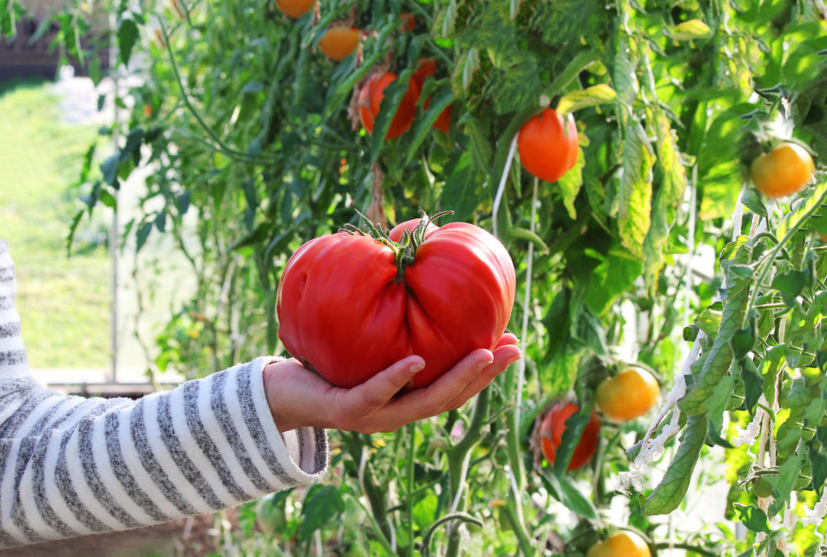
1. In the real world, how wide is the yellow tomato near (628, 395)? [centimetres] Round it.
6 centimetres.
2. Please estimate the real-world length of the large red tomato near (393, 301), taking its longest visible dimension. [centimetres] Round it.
15 centimetres.
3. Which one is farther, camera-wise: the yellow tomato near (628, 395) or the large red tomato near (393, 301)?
The yellow tomato.
